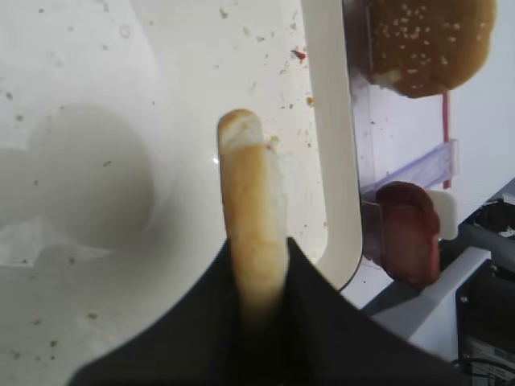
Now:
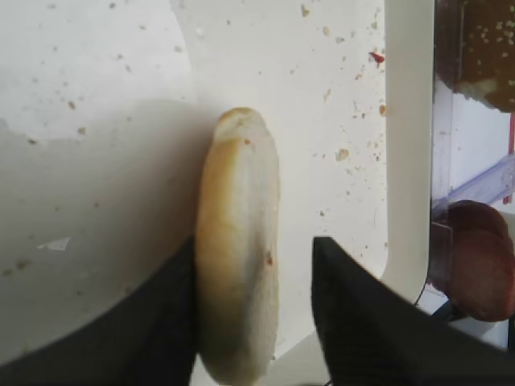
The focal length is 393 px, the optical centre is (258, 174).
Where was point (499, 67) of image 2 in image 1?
[400, 58]
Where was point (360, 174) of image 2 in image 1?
[292, 160]
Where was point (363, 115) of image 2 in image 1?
[290, 106]
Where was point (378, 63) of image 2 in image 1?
[301, 60]
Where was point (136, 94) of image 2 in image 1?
[67, 87]
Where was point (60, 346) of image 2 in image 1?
on the gripper
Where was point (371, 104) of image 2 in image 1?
[298, 96]
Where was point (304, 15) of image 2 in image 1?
[224, 17]
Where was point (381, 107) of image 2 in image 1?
[308, 99]
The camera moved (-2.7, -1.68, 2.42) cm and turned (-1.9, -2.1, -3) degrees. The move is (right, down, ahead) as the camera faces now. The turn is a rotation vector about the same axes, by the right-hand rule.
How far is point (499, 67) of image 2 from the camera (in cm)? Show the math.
Match in image 1: (400, 58)
Lens distortion: small
Without the rotation = (400, 58) rotated by (1.9, 2.1, 3) degrees = (424, 50)
Shift in x = 424 - 499 = -75 px
Pixels from centre = 424 - 258 = 166 px
Depth = (focal length · move right - pixels from centre · move ahead) / shift = (393 · (-2.7) - 166 · 2.42) / (-75) = (-1061.1 - 401.72) / (-75) = -1462.82 / (-75) = 19.5 cm
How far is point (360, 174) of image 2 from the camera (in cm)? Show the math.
Match in image 1: (292, 160)
Lens distortion: small
Without the rotation = (292, 160) rotated by (1.9, 2.1, 3) degrees = (308, 149)
Shift in x = 308 - 360 = -52 px
Pixels from centre = 308 - 258 = 50 px
Depth = (focal length · move right - pixels from centre · move ahead) / shift = (393 · (-2.7) - 50 · 2.42) / (-52) = (-1061.1 - 121) / (-52) = -1182.1 / (-52) = 22.7 cm
